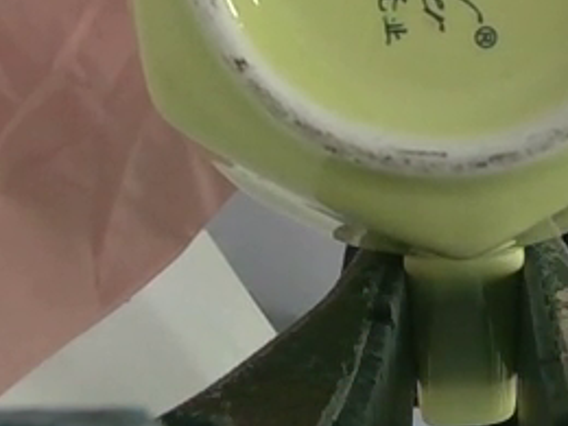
Relative to the camera, the point at <256, 407> sits at a depth of 0.082 meters.
Comparing the point at <348, 202> with the point at <280, 420>, the nearer to the camera is the point at <280, 420>.
The camera is separated from the point at <14, 5> by 0.455 meters.
